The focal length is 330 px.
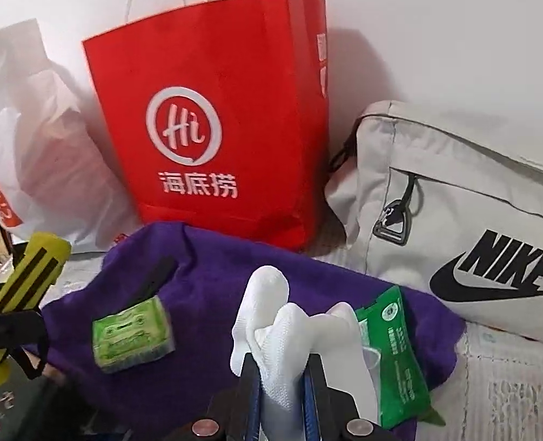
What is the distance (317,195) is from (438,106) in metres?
0.18

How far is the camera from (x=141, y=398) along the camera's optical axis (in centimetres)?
23.7

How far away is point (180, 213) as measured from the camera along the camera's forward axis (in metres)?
0.38

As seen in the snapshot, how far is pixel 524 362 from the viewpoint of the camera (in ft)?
0.75

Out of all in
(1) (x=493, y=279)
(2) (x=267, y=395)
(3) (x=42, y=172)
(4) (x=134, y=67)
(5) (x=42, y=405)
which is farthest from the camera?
(3) (x=42, y=172)

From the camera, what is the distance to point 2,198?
1.052ft

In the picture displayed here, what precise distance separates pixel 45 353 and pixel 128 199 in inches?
11.89

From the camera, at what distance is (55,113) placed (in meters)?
0.34

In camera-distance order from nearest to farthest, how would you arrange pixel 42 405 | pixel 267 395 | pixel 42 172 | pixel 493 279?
1. pixel 267 395
2. pixel 42 405
3. pixel 493 279
4. pixel 42 172

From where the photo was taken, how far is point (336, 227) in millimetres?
407

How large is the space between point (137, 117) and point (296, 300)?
25.1cm

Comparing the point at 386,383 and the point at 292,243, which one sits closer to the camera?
the point at 386,383

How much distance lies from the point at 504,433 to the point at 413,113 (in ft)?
0.94

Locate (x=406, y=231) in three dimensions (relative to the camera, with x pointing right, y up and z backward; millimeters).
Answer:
(117, -7, -272)

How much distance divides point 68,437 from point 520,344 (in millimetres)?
436

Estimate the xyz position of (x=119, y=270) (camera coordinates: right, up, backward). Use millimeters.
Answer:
(-172, -51, -344)

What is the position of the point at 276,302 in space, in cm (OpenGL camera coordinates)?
(0.2, -3.3, -12.9)

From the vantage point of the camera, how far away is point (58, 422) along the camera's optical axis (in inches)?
7.56

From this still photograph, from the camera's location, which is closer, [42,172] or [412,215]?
[412,215]

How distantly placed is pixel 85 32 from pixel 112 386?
0.48m

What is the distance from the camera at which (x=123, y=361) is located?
0.828 ft

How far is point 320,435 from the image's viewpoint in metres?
0.07
